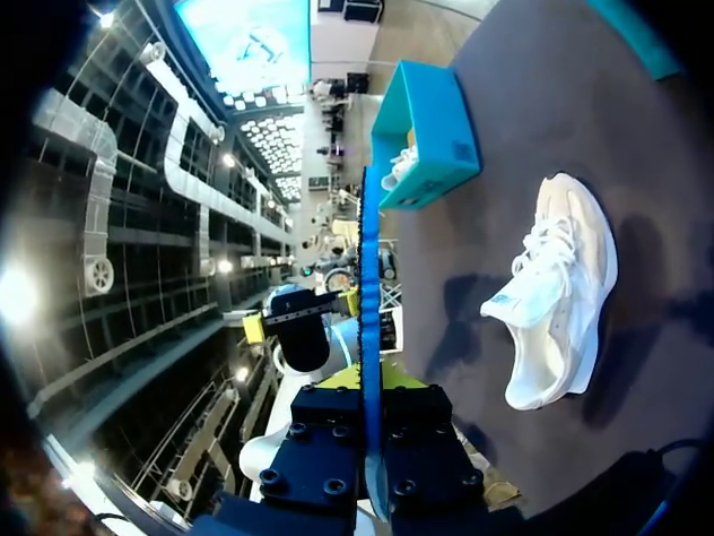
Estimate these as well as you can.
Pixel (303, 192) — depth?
Pixel (303, 192) sits about 664.1 centimeters away.
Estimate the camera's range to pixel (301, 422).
I'd estimate 6.6 centimeters.
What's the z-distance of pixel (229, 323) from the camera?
It's roughly 572.8 centimeters from the lens.
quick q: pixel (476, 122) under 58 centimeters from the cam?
yes
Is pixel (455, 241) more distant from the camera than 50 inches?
no
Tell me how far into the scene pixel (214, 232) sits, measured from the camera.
Roughly 584.4 centimeters.
